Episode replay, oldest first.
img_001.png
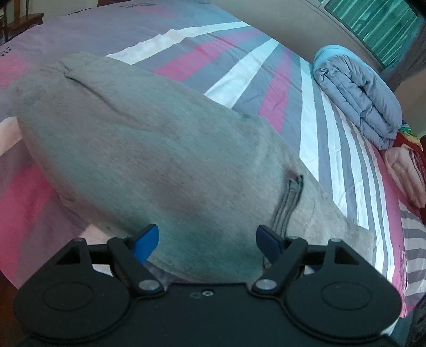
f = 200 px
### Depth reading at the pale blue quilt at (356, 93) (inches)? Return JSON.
{"estimate_in": 24.2}

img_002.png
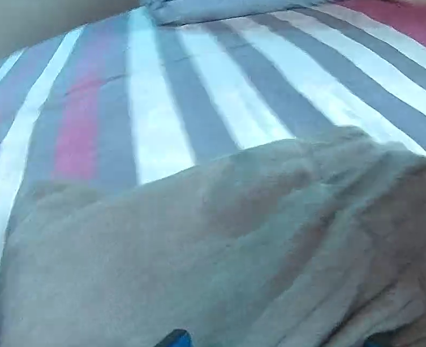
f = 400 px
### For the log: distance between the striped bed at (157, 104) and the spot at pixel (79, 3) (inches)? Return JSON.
{"estimate_in": 50.6}

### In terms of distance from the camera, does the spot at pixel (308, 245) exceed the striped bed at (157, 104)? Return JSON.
{"estimate": false}

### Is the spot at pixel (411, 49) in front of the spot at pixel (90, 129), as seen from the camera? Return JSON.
{"estimate": false}

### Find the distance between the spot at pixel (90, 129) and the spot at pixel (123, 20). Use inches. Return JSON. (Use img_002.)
{"estimate_in": 27.5}

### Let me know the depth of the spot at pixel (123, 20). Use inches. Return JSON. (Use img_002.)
{"estimate_in": 42.0}

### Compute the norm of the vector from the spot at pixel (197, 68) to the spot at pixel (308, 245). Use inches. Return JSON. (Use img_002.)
{"estimate_in": 18.9}

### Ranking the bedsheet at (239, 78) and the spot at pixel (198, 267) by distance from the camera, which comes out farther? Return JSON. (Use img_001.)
{"estimate": "bedsheet at (239, 78)"}

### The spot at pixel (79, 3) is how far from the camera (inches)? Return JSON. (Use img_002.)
{"estimate_in": 59.4}

